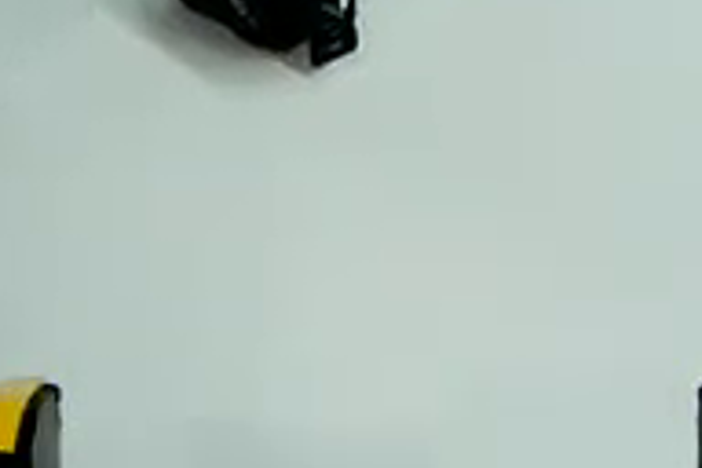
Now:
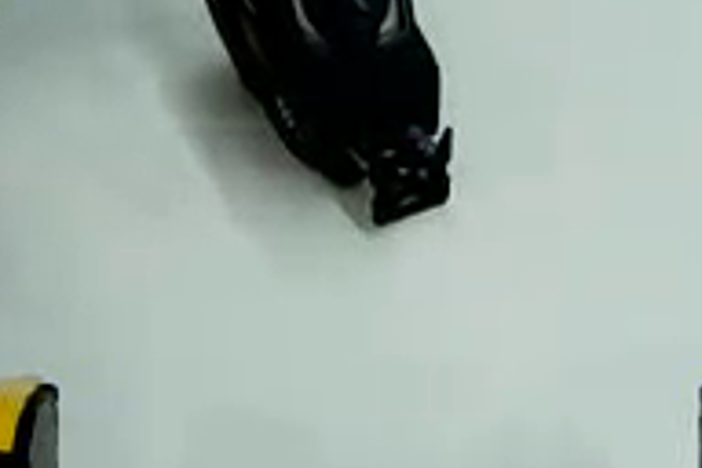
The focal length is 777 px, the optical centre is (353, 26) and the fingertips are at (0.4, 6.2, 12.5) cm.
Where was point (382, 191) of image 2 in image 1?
[315, 43]
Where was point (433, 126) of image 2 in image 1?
out of view
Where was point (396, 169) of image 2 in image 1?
[321, 28]
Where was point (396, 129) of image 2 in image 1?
[315, 7]
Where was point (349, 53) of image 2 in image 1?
out of view
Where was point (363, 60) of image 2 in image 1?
out of view
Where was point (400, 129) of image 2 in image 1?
[317, 7]
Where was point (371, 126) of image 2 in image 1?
[299, 3]
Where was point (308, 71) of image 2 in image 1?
out of view
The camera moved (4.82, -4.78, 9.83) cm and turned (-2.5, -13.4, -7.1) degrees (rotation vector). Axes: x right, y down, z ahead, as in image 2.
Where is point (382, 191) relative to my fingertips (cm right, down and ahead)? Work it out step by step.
Match in image 1: (315, 43)
Lens distortion: small
Without the rotation = (315, 43) rotated by (2.5, 13.4, 7.1) degrees = (498, 16)
Shift in y = 16 − 191 = -175 px
Pixels from centre = 16 − 26 = -10 px
Depth = (focal length × move down − pixels from centre × move ahead) / shift = (777 × (-4.78) − (-10) × 9.83) / (-175) = (-3714.06 − (-98.3)) / (-175) = -3615.76 / (-175) = 20.7 cm
Right of the camera = (x − centre x) × depth / focal length = (382 − 353) × 20.7 / 777 = 0.8 cm
Down from the camera = (y − centre y) × depth / focal length = (191 − 26) × 20.7 / 777 = 4.4 cm
From the fingertips = (right, down, depth) − fingertips = (0.8, 4.4, 20.7) − (0.4, 6.2, 12.5) = (0.4, -1.8, 8.2) cm
Would the fingertips close on that exact spot? no
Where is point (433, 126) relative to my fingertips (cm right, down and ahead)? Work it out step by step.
Match in image 1: out of view, so can't triangulate
Estimated depth ≈ 21.6 cm
Right of the camera = (x − centre x) × depth / focal length = (433 − 353) × 21.6 / 777 = 2.2 cm
Down from the camera = (y − centre y) × depth / focal length = (126 − 26) × 21.6 / 777 = 2.8 cm
From the fingertips = (right, down, depth) − fingertips = (2.2, 2.8, 21.6) − (0.4, 6.2, 12.5) = (1.8, -3.4, 9.1) cm
Would the fingertips close on that exact spot? no
